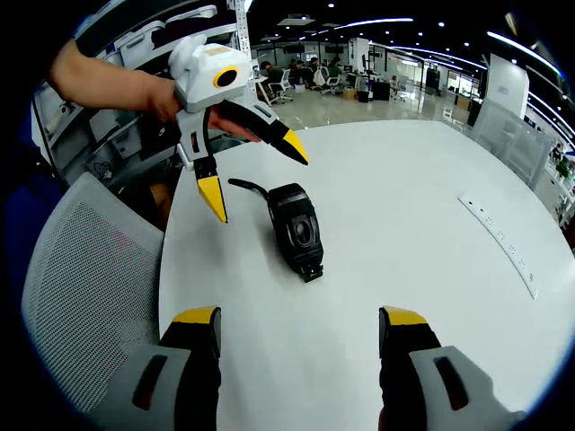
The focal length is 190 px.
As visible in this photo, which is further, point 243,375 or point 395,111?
point 395,111

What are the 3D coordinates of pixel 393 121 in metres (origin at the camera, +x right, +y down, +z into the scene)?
(0.384, -0.385, 0.600)

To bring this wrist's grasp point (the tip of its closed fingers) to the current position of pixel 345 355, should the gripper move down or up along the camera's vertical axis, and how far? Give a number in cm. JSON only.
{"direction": "down", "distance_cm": 7.7}

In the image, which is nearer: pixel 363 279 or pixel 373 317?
pixel 373 317

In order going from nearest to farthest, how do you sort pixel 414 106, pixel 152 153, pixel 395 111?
pixel 152 153, pixel 395 111, pixel 414 106

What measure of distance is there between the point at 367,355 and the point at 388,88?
540.0 cm

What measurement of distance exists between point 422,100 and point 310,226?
6.280 metres

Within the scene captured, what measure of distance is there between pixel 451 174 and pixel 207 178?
20.39 inches

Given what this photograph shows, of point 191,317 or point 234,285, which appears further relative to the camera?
point 234,285

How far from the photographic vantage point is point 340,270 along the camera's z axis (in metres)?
0.226

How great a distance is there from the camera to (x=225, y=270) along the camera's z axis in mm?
239

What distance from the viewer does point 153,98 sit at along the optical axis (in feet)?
0.480

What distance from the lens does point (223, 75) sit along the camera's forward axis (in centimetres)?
12.7

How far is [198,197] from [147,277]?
19.5cm

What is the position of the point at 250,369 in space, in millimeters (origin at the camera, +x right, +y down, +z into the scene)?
(-47, 156, 151)

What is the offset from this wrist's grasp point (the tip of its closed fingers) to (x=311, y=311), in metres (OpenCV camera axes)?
(0.014, 0.039, 0.069)

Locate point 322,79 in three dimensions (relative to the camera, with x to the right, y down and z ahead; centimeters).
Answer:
(71.7, -379.2, 407.5)

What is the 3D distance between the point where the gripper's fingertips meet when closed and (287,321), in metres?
0.081

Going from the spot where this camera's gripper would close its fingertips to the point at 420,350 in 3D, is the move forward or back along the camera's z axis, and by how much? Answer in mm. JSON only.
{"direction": "back", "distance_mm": 70}

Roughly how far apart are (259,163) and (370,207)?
0.267 meters

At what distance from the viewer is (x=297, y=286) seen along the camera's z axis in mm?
217

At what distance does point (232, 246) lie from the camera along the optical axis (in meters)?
0.267

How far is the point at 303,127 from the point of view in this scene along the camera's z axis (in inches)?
105.70

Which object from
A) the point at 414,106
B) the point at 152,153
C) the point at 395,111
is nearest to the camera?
the point at 152,153

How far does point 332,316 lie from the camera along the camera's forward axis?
0.616 ft

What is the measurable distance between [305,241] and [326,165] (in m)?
0.239

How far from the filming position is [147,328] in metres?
0.181
